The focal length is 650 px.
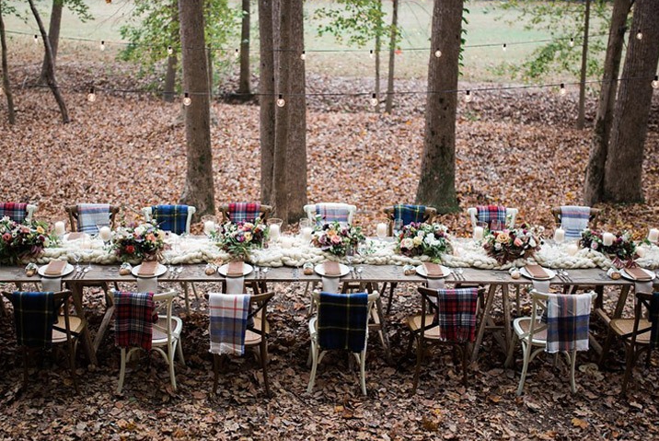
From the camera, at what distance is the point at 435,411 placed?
5.38 m

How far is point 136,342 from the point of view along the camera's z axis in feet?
17.4

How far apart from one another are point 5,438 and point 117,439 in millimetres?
828

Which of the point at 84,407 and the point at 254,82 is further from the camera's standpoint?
the point at 254,82

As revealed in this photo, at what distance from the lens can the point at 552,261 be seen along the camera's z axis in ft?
20.9

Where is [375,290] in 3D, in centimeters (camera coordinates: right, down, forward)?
(49, 74, 692)

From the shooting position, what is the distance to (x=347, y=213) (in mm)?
7618

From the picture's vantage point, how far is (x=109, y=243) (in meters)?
6.22

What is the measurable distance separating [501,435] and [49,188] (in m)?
9.43

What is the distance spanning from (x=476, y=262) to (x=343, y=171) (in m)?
6.67

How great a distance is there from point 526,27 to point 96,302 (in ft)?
45.5

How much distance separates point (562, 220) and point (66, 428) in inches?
223

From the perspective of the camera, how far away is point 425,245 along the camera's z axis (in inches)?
250

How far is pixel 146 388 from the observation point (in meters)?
5.56

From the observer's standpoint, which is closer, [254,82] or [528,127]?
[528,127]

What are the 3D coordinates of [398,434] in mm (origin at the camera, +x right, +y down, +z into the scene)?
(525, 1644, 5069)

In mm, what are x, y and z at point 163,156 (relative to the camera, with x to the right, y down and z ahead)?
(-3516, -1363, 13575)

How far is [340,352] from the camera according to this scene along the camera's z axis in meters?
6.34

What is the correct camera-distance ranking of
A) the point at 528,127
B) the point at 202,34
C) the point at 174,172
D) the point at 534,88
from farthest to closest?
the point at 534,88 > the point at 528,127 > the point at 174,172 > the point at 202,34

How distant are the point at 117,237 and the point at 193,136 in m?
3.60

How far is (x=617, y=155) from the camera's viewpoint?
33.9 feet

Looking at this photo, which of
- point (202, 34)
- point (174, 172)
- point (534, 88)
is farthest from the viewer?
point (534, 88)

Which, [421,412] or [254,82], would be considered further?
[254,82]
